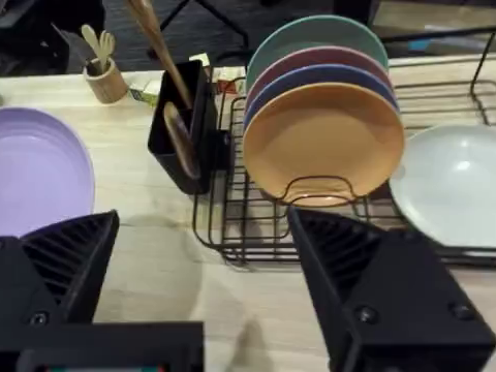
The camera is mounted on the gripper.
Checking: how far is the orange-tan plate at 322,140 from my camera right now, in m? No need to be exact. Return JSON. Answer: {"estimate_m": 0.44}
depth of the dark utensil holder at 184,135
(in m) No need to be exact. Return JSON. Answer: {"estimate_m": 0.30}
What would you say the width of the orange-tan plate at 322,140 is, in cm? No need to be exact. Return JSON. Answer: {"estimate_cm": 18}
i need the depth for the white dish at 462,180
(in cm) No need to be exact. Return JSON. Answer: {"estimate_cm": 45}
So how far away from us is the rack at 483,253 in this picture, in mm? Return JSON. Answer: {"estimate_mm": 402}
